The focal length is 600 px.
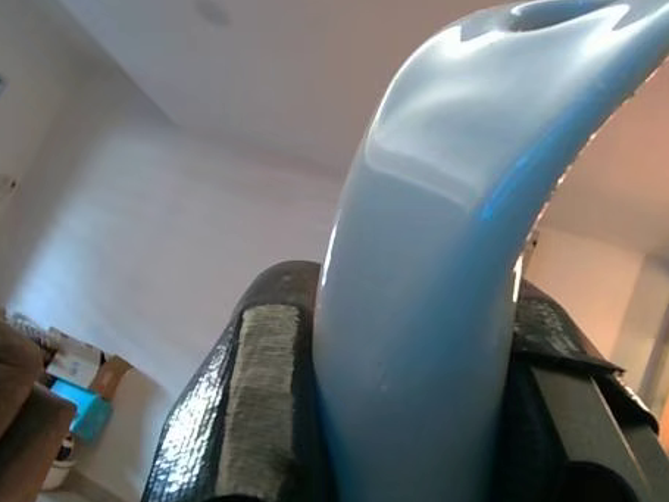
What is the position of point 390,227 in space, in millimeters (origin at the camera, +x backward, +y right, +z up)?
(-61, 6, 2)

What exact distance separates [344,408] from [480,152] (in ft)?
0.097

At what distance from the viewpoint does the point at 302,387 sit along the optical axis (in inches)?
2.40

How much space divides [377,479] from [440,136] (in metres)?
0.037

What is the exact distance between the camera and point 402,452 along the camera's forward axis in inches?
2.39

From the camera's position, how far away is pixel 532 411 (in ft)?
0.200

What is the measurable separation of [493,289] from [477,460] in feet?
0.062

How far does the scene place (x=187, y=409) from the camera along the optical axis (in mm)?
60

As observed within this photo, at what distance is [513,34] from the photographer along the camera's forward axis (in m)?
0.068

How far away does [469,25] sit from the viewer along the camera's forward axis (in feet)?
0.242

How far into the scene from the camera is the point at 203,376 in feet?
0.210

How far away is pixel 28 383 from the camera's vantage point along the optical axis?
0.888m

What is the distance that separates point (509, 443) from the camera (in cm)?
6.3

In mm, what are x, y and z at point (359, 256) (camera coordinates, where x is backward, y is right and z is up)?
(-62, 3, -1)

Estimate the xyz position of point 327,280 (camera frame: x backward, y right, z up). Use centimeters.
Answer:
(-6.5, -0.1, -0.3)
